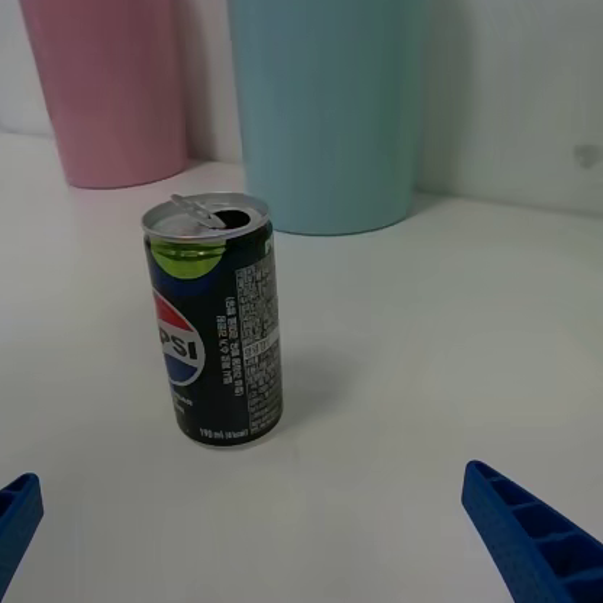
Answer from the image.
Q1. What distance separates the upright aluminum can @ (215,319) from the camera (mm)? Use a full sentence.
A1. Relative to the camera, the upright aluminum can @ (215,319) sits at a depth of 225 millimetres.

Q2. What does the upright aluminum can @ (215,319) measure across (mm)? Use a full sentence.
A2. The upright aluminum can @ (215,319) is roughly 52 millimetres across.

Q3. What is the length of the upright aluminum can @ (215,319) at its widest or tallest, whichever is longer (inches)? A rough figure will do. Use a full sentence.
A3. In real life, the upright aluminum can @ (215,319) is about 4 inches long.

